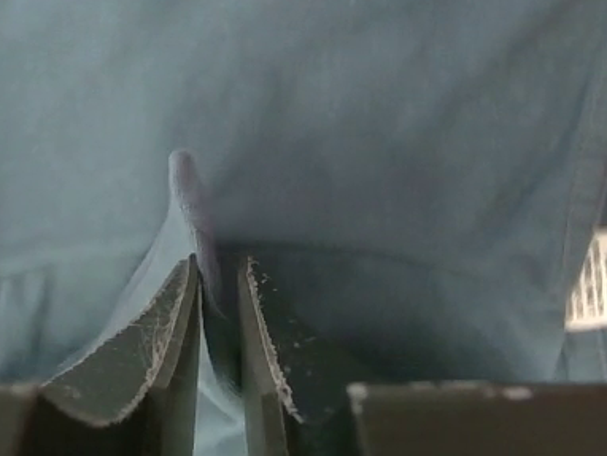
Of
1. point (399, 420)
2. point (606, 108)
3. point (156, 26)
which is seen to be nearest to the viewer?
point (399, 420)

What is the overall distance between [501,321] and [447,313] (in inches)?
0.57

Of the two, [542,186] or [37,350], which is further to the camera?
[37,350]

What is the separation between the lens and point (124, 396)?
0.074 metres

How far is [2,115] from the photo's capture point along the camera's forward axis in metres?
0.206

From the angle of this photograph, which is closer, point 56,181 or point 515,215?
point 515,215

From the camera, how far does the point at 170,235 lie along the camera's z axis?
0.190 metres

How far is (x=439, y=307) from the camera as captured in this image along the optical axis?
183mm

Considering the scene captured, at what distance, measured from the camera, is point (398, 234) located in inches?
7.06

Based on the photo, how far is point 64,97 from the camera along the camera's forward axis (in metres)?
0.200

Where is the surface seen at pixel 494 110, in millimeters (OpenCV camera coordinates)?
(50, -31, 171)

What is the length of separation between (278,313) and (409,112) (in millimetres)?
85

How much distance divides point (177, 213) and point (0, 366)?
9.9 centimetres

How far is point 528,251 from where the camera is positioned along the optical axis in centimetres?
17.7

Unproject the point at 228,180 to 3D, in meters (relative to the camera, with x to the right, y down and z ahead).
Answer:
(-0.023, -0.014, 0.185)

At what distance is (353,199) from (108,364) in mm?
106

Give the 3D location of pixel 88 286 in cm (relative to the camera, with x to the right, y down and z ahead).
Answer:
(-7.6, 2.1, 21.3)

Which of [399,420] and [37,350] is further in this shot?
[37,350]

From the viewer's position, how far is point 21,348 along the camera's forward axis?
0.722 ft

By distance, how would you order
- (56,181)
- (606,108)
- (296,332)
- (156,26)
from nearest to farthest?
(296,332)
(606,108)
(156,26)
(56,181)

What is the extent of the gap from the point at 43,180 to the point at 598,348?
0.597 feet

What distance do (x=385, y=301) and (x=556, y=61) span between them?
3.10 inches

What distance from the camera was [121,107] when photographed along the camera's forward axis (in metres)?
0.197
